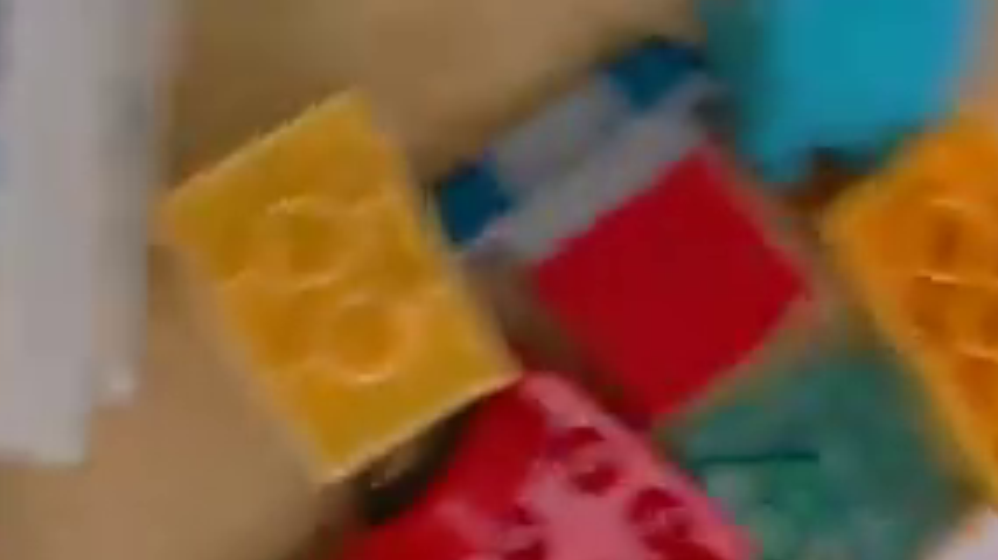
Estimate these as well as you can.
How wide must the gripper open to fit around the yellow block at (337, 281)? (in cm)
3.5
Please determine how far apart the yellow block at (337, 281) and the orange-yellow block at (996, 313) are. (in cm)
10.6
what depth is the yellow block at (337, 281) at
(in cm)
19.7
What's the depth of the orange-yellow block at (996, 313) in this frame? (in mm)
220
